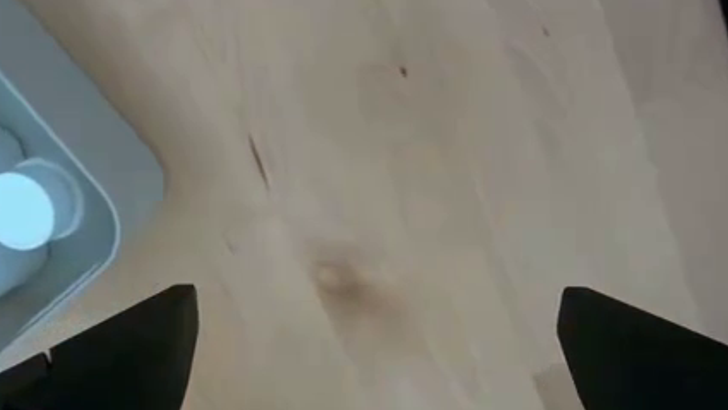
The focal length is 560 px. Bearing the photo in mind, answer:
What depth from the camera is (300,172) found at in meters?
0.296

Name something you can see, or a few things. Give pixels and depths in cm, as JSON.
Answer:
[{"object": "basket", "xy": [74, 88], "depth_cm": 25.7}]

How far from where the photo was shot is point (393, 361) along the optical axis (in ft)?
1.068

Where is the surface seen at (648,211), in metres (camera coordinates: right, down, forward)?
(0.148, 0.004, 0.306)

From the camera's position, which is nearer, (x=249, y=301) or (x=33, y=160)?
(x=33, y=160)

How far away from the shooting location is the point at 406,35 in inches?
11.03

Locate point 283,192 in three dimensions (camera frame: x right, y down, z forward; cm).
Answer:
(-4.4, -0.6, 29.9)

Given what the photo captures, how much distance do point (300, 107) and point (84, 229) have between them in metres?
0.141

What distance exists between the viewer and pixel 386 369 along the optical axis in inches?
12.87

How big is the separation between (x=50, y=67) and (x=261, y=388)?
0.694ft

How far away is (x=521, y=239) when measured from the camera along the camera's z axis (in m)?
0.308

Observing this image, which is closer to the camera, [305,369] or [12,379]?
[12,379]

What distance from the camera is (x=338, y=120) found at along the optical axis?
0.951 ft

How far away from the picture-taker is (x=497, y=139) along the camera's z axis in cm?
29.4

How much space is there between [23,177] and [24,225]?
22 millimetres

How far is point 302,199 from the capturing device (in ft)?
0.985

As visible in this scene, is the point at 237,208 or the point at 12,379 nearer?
the point at 12,379

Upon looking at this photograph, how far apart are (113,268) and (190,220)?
57mm
